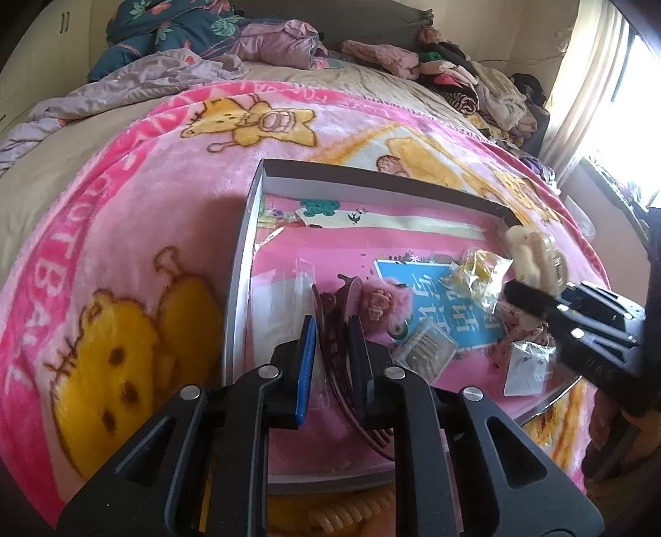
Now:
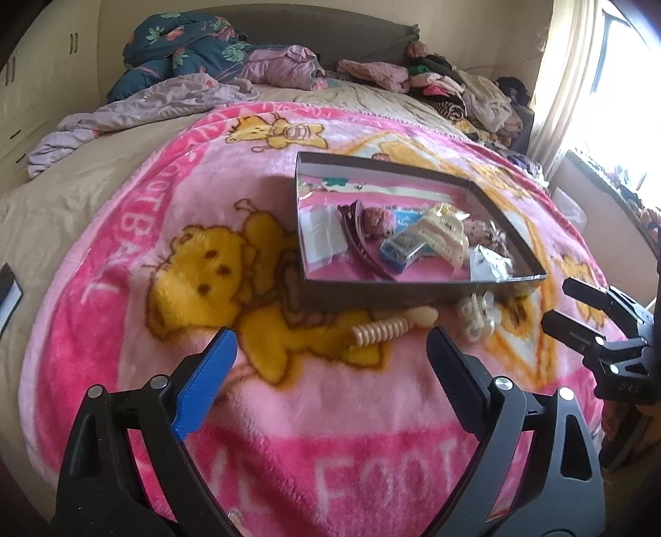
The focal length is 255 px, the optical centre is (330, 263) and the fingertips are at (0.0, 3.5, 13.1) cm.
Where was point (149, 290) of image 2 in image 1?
[52, 411]
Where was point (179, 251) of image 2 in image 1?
[86, 335]
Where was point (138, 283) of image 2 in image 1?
[42, 392]
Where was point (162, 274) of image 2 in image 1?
[64, 384]
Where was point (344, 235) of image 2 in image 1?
[320, 351]
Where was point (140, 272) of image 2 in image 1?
[41, 374]
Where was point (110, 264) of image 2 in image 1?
[24, 340]
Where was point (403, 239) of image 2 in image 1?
[424, 347]
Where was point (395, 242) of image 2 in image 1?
[411, 358]
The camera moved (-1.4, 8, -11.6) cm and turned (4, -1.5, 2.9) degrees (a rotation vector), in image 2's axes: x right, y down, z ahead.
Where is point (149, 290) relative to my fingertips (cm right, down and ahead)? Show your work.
In image 1: (52, 411)
Lens distortion: too large to triangulate
Depth ≈ 17.3 cm
Right of the camera ≈ -15.1 cm
Down from the camera ≈ 2.3 cm
From the fingertips = (right, down, depth) - fingertips = (-15.1, 2.3, 17.3) - (0.0, 3.5, 13.1) = (-15.1, -1.2, 4.2) cm
If I closed now, would that point be between the fingertips? no
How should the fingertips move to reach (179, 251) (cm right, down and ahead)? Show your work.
In image 1: (86, 335)
Lens distortion: too large to triangulate
Depth ≈ 22.6 cm
Right of the camera ≈ -15.3 cm
Down from the camera ≈ -1.2 cm
From the fingertips = (right, down, depth) - fingertips = (-15.3, -1.2, 22.6) - (0.0, 3.5, 13.1) = (-15.3, -4.7, 9.5) cm
If I closed now, would that point be between the fingertips? no
